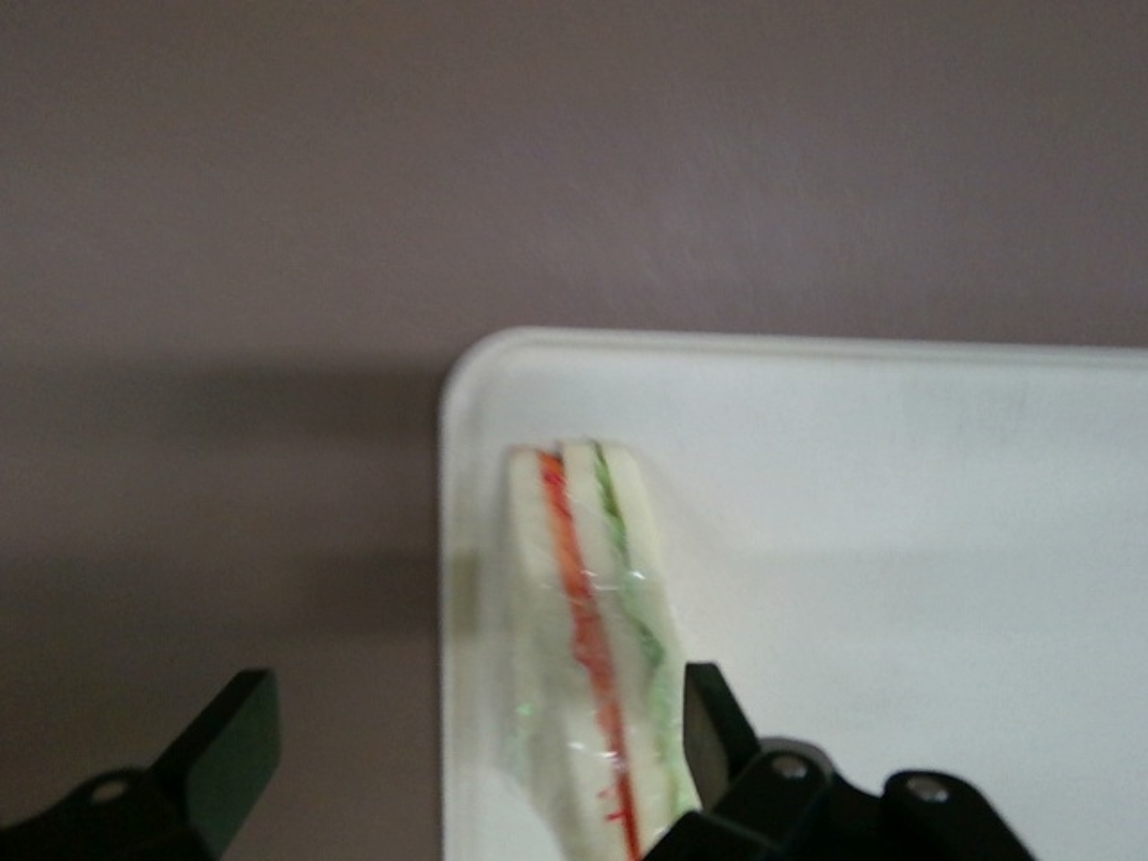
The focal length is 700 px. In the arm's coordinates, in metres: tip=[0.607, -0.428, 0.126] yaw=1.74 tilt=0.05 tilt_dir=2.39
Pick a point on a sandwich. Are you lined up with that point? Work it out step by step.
Sandwich: at (592, 628)
Going straight down, the gripper lands at: (535, 552)
Error right in the picture ≈ 0.019 m
Error up in the picture ≈ -0.019 m
Picture right, in the arm's axes = (cos(yaw), sin(yaw)) = (cos(1.74), sin(1.74)) = (-0.168, 0.986)
Picture up, in the arm's axes = (-sin(yaw), cos(yaw)) = (-0.986, -0.168)
Move = error right × picture right + error up × picture up = 0.019 × (-0.168, 0.986) + (-0.019) × (-0.986, -0.168) = (0.016, 0.022) m
Goal = tip + move = (0.607, -0.428) + (0.016, 0.022) = (0.623, -0.406) m
Length of the move = √(0.016² + 0.022²) = 0.027 m
Lined up (within 0.02 m)? 0.027 ≥ 0.02, so no
